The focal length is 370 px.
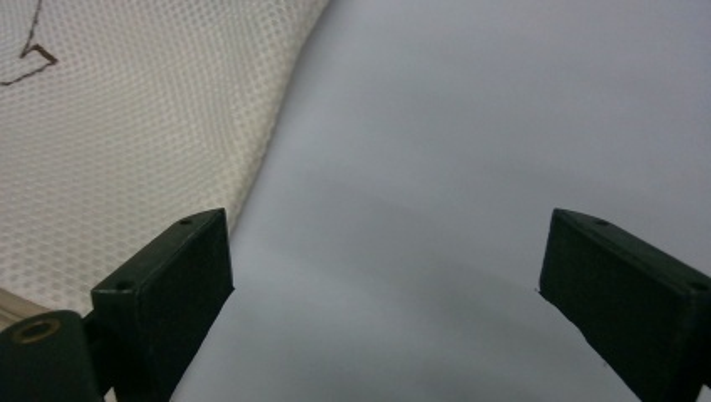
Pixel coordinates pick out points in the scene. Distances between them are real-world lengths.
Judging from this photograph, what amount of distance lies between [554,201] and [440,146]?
0.050 m

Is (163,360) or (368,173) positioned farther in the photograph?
(368,173)

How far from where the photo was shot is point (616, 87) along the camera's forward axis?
157 millimetres

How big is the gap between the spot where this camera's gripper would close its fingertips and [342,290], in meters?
0.038

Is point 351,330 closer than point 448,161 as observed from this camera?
Yes

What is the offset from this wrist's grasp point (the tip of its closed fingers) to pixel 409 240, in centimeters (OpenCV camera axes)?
(1.2, 0.9, 2.8)

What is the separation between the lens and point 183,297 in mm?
73

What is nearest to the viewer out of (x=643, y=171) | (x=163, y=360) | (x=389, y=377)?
(x=163, y=360)

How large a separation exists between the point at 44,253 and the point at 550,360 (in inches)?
7.42

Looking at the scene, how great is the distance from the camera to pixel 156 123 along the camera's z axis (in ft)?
0.527

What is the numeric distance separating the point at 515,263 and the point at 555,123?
0.065m

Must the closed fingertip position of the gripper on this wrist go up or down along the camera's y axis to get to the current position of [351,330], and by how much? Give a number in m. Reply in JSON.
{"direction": "down", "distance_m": 0.040}

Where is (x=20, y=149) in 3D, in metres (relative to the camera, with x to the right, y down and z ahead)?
(-0.143, -0.022, 0.155)

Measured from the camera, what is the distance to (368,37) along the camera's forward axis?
174mm

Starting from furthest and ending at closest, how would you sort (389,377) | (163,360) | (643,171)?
(643,171)
(389,377)
(163,360)

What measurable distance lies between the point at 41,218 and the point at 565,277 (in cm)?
18.3

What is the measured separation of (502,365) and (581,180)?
3.12 inches

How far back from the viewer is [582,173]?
0.146 metres

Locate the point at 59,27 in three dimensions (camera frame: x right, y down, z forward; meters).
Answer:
(-0.144, -0.085, 0.177)

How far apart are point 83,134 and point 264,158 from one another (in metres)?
0.081

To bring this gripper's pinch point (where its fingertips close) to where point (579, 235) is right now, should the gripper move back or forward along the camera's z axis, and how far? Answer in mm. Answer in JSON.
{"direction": "back", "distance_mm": 30}

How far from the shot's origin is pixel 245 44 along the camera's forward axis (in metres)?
0.160

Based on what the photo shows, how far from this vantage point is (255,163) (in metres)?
0.152

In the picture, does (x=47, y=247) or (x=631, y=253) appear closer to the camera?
(x=631, y=253)

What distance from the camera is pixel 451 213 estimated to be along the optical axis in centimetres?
14.3

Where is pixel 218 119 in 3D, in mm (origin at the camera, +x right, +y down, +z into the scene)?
(-58, -34, 154)

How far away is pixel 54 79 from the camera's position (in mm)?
170
